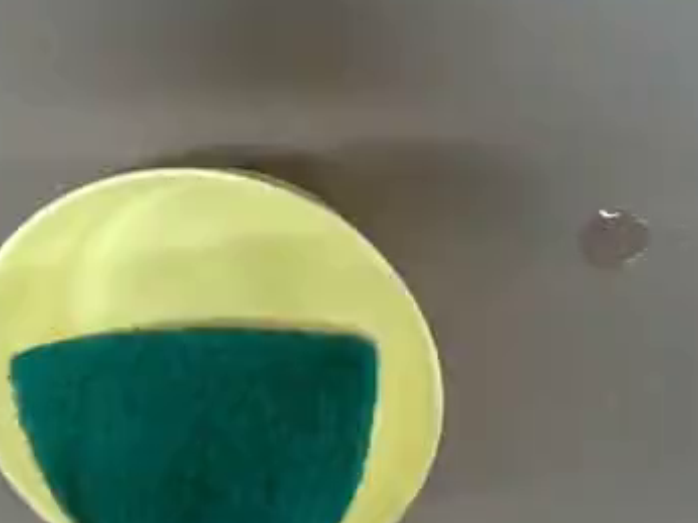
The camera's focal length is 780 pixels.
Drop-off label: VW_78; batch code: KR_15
[request] Which sits in front relative to the camera, the sponge at pixel column 198, row 443 or the small yellow dish at pixel column 198, row 251? Answer in JSON.
[reply] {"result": "sponge"}
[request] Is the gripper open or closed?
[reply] The gripper's fingers can't be made out in this photo, so it isn't possible to tell.
[request] please estimate depth for point column 257, row 168
(Unit: cm) Answer in JSON.
[reply] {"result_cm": 21.4}
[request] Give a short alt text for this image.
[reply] Green pad on a yellow plate
[request] Checking: how far is point column 386, row 469 from my camera right now (cm)? Answer in JSON.
[reply] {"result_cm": 20.1}
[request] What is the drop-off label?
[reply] The drop-off label is VW_78.
[request] Need depth of point column 382, row 461 from the camera. (Unit: cm) Answer in JSON.
[reply] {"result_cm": 20.2}
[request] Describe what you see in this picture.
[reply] A round yellow dish with a dark green, sponge-like piece on it sits on a plain grey surface, with a small clear drop-like spot off to the right.
